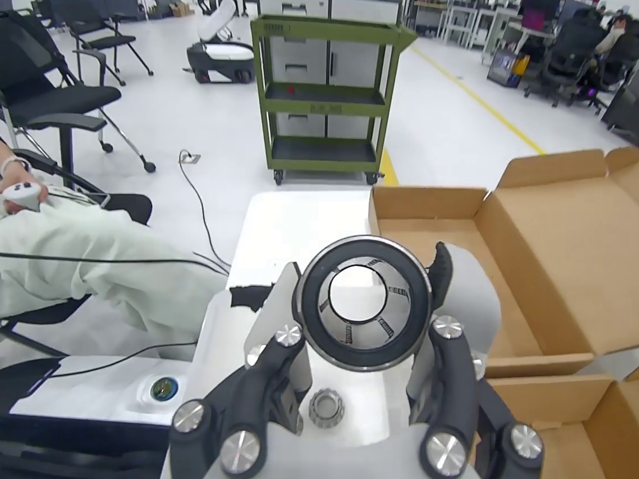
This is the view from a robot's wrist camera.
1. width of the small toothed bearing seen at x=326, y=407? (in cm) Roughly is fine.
Maybe 4 centimeters.
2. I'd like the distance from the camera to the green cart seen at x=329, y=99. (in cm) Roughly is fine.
Depth: 141 centimeters.
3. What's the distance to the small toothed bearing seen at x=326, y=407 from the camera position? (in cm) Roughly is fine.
The camera is 29 centimeters from the small toothed bearing seen at x=326, y=407.
